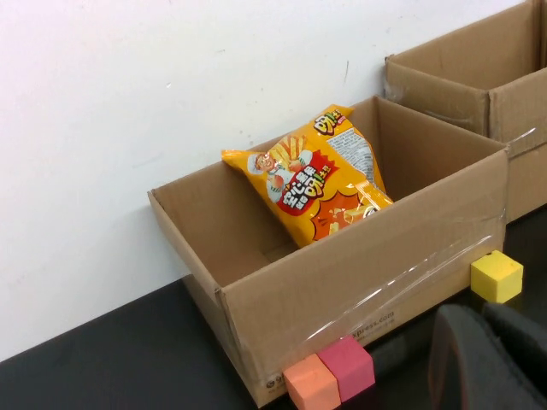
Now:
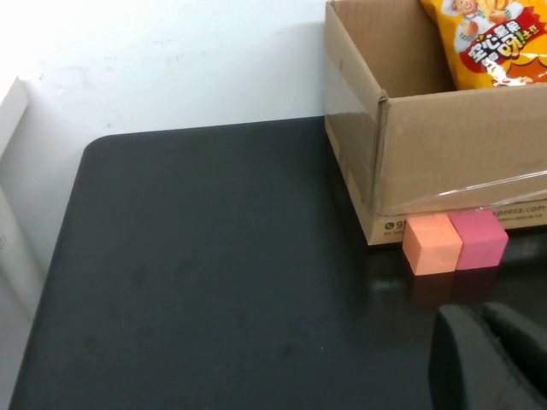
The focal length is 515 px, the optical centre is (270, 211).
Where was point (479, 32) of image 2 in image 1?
[285, 182]
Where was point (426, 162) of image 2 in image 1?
[277, 323]
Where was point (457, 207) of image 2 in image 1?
[322, 347]
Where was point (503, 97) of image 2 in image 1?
[316, 251]
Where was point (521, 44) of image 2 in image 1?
[322, 183]
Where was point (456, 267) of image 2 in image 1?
[341, 400]
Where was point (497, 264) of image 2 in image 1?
[373, 382]
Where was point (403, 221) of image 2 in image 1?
[281, 375]
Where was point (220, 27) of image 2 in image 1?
[54, 241]
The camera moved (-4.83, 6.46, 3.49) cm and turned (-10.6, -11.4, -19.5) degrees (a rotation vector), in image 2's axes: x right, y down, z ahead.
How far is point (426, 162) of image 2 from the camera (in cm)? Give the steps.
In image 1: (277, 323)
Lens distortion: small
With the camera's turn undone = (277, 323) rotated by (10.6, 11.4, 19.5) degrees = (356, 242)
Disparity in y = 242 - 162 = 80 px
Pixels from centre = 242 - 211 = 31 px
Depth = (focal length * move down - pixels from centre * move ahead) / disparity = (515 * 6.46 - 31 * 3.49) / 80 = (3326.9 - 108.19) / 80 = 3218.71 / 80 = 40.2 cm
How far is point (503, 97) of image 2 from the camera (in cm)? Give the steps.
In image 1: (316, 251)
Lens distortion: small
With the camera's turn undone = (316, 251) rotated by (10.6, 11.4, 19.5) degrees = (420, 188)
Disparity in y = 188 - 97 = 91 px
Pixels from centre = 188 - 211 = -23 px
Depth = (focal length * move down - pixels from centre * move ahead) / disparity = (515 * 6.46 - (-23) * 3.49) / 91 = (3326.9 - (-80.27)) / 91 = 3407.17 / 91 = 37.4 cm
